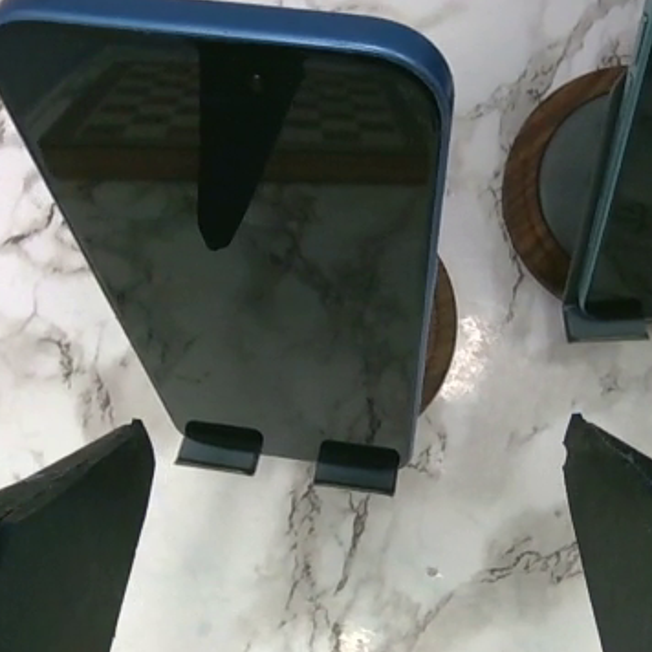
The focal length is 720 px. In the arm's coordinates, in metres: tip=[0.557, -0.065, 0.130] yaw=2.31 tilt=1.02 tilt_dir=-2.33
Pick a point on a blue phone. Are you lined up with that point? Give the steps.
Blue phone: at (240, 158)
Where the gripper would land, going straight down: (387, 448)
Offset right in the image ≈ -0.013 m
Offset up in the image ≈ 0.045 m
Image right, in the arm's axes = (cos(yaw), sin(yaw)) = (cos(2.31), sin(2.31)) = (-0.674, 0.739)
Image up, in the arm's axes = (-sin(yaw), cos(yaw)) = (-0.739, -0.674)
Move = offset right × image right + offset up × image up = -0.013 × (-0.674, 0.739) + 0.045 × (-0.739, -0.674) = (-0.024, -0.040) m
New position = tip + move = (0.557, -0.065) + (-0.024, -0.040) = (0.533, -0.105) m
Distance to move = √((-0.024)² + (-0.040)²) = 0.047 m
Lined up (within 0.02 m)? 0.047 ≥ 0.02, so no
